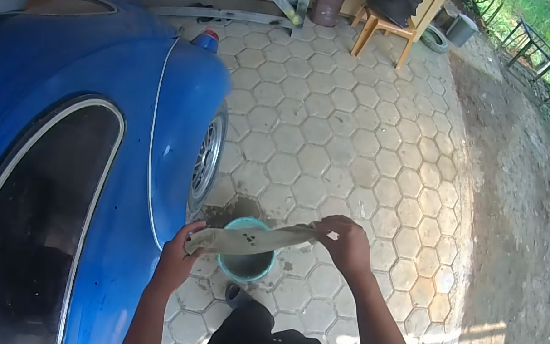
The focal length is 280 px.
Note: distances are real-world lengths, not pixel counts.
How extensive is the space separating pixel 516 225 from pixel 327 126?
200.5cm

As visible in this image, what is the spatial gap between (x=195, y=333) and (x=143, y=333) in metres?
1.076

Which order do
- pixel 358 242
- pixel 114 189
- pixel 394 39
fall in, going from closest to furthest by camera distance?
pixel 358 242 < pixel 114 189 < pixel 394 39

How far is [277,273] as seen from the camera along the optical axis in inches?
57.66

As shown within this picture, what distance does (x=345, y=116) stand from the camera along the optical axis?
1830mm

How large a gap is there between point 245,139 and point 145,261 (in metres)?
1.017

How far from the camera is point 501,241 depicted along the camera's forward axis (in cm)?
176.8

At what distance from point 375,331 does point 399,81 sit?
208.7 centimetres

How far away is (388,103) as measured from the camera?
6.291 ft

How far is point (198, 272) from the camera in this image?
1.384m

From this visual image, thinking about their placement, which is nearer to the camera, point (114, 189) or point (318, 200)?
point (114, 189)

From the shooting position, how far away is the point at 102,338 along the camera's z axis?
58.7cm

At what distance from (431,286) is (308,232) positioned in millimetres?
1493

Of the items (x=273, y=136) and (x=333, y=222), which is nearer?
(x=333, y=222)

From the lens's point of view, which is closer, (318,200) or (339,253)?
(339,253)

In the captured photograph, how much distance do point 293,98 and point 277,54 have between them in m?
0.414

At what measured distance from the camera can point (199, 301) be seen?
1.335 meters

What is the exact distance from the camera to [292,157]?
5.597ft

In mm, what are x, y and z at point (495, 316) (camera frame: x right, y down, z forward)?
(1869, 1077, 1520)

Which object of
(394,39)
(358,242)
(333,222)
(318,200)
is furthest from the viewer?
(394,39)

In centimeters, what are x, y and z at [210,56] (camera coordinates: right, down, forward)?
(-27.7, -52.1, 114.8)

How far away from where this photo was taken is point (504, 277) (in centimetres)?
164.1

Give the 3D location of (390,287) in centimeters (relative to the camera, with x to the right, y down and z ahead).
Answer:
(72.7, 68.5, 150.1)
